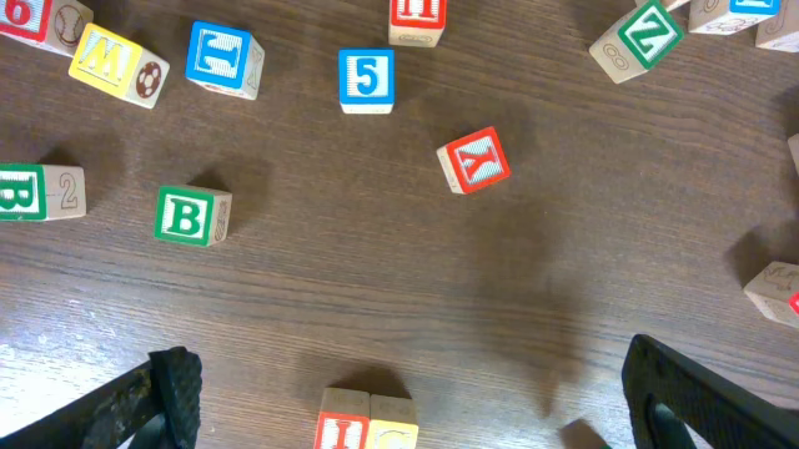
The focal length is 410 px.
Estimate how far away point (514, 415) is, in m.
0.279
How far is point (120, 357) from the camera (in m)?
0.256
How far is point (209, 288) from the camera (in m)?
0.256
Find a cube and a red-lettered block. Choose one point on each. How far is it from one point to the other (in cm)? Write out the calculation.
Cube: pixel (226, 51), depth ≈ 21.3 cm
Red-lettered block: pixel (472, 160), depth ≈ 22.8 cm
Difference in the image plane ≈ 14.4 cm
Depth difference = 22.8 - 21.3 = 1.5 cm
Distance = √(difference in the image plane² + depth difference²) = √(14.4² + 1.5²) = 14.5 cm
